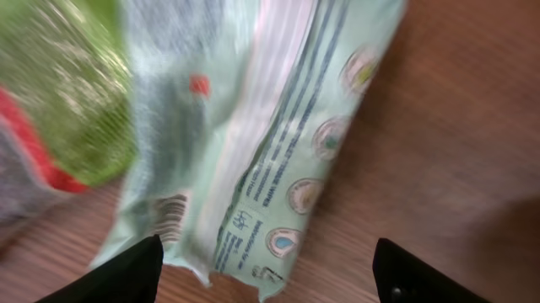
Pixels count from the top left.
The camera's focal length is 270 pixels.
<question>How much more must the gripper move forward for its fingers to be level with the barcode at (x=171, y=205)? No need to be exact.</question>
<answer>About 2 cm.</answer>
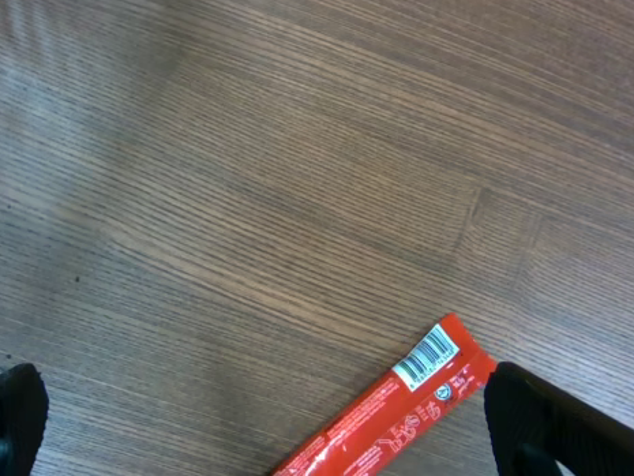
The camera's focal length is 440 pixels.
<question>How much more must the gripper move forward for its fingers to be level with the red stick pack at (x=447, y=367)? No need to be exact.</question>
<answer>About 9 cm.</answer>
